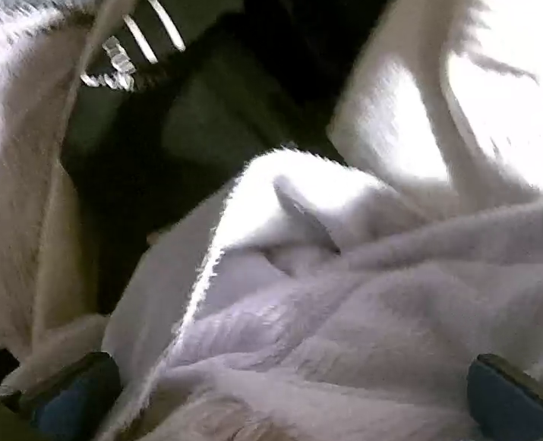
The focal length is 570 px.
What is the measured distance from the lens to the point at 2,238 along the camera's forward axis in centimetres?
24.5

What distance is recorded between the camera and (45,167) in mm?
242

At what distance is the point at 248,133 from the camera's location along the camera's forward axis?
20.8 cm

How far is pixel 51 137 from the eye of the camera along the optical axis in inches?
9.54

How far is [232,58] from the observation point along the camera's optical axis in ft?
0.700

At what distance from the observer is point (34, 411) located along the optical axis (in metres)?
0.095

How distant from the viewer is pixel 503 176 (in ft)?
0.572

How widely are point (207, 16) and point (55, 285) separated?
0.126 m

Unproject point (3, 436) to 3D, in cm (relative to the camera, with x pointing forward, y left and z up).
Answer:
(7.7, 4.2, -3.3)

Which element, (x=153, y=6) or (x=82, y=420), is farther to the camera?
(x=153, y=6)

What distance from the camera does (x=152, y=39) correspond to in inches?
8.21

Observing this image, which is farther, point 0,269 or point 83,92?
point 0,269

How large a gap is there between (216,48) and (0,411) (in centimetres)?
16.4

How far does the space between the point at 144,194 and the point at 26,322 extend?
0.095 meters

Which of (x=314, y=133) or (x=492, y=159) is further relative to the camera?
(x=314, y=133)

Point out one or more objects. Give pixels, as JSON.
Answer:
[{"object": "lilac ribbed garment", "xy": [407, 300]}]

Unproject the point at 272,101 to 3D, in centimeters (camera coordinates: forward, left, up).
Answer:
(21.1, 0.0, 4.5)

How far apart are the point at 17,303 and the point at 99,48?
124mm
